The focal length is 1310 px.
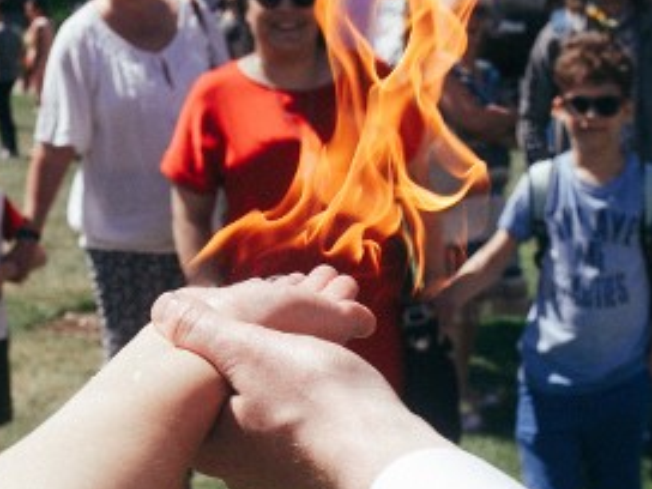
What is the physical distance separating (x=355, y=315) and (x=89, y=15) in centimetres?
343

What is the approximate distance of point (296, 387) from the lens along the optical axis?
154 cm

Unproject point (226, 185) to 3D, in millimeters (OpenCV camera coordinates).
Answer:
(-311, -183, 4068)

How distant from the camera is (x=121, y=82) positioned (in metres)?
4.96

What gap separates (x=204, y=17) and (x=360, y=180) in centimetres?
280

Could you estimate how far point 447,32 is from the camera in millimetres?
2707

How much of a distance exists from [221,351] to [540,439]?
286 centimetres

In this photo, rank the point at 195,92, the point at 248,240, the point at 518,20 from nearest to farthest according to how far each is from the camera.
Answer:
the point at 248,240 → the point at 195,92 → the point at 518,20

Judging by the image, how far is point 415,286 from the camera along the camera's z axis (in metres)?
3.94

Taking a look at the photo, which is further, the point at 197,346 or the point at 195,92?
the point at 195,92

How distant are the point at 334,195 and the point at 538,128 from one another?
337 centimetres

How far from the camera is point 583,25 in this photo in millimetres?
5828

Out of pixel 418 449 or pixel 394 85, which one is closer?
pixel 418 449

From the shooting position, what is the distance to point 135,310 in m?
5.07

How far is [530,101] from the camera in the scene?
582 centimetres

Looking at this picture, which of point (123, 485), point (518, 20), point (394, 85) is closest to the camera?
point (123, 485)

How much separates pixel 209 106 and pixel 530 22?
14.8 m

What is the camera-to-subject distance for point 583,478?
4.80 meters

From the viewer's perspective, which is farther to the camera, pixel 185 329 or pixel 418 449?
pixel 185 329

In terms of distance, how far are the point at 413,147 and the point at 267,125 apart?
480 millimetres

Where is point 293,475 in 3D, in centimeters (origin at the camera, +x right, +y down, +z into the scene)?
(-4, 28, 156)

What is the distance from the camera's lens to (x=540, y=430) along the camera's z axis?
14.1 ft

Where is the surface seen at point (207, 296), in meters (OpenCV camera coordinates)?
(-0.16, 0.07, 1.79)
